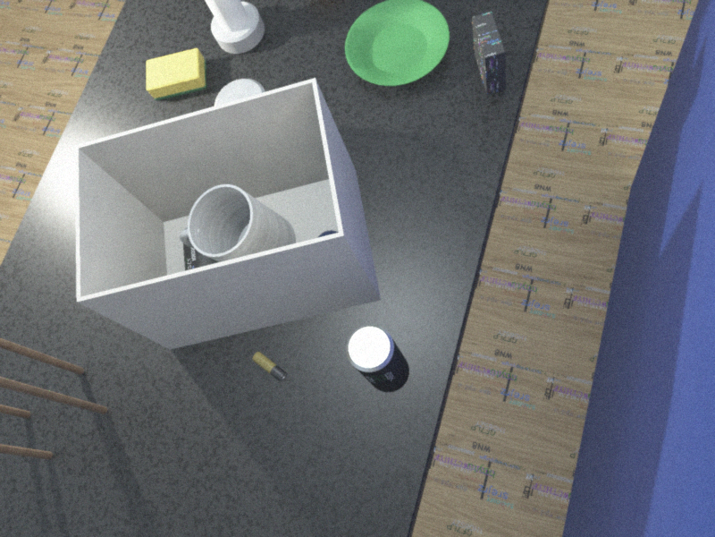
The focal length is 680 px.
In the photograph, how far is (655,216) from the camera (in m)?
1.069

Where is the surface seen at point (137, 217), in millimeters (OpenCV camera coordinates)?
(-299, -68, 919)

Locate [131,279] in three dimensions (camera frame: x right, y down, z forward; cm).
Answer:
(-28.7, 1.4, 86.0)

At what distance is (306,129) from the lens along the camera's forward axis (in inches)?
33.43

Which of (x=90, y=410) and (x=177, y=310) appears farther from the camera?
(x=90, y=410)

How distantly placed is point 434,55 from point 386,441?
21.84 inches

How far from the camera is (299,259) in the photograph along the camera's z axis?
730 millimetres

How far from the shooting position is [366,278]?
0.815 meters

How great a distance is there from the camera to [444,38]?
3.259 ft

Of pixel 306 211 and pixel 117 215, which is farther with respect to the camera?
pixel 306 211

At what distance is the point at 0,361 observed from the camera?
0.983 meters

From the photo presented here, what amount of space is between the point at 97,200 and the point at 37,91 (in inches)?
69.31

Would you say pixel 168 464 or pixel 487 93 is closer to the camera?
pixel 168 464

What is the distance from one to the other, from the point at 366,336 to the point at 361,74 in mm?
443

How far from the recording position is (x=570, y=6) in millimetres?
1988

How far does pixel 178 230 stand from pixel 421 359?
40.7 cm

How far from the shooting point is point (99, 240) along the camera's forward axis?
803 millimetres

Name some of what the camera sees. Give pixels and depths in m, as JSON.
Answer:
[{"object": "plate", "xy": [397, 42], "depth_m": 1.027}, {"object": "box", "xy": [489, 53], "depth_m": 0.890}, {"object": "can", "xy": [377, 358], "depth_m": 0.730}, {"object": "mug", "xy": [230, 224], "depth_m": 0.888}]
